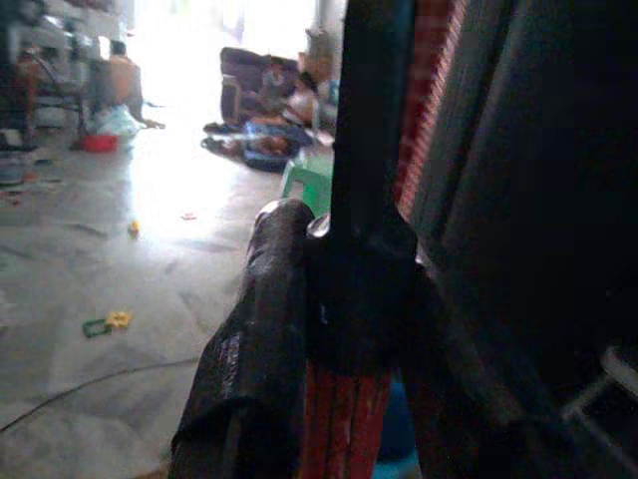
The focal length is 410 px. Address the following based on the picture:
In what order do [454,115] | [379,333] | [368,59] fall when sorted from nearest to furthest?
[368,59]
[379,333]
[454,115]

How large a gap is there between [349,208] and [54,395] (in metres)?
1.252

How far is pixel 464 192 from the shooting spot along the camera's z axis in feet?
3.172

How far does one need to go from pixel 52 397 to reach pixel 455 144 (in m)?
1.170

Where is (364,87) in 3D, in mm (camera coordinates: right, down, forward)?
(6, -23, 64)

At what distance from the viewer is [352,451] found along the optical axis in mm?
96

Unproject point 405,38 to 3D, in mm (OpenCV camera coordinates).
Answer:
(13, -30, 62)

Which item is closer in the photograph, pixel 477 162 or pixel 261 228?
pixel 261 228

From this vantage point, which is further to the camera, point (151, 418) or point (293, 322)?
point (151, 418)

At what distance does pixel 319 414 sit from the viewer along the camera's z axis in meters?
0.094

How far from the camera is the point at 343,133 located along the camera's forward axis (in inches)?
2.64

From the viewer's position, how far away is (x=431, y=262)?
80mm

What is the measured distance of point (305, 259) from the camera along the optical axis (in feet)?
0.262

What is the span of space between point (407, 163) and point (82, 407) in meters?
1.008

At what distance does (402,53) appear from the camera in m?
0.062

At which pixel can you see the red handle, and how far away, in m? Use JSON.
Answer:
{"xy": [345, 423], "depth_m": 0.093}

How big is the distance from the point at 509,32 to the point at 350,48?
0.928 m

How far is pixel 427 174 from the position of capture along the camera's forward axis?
3.151ft
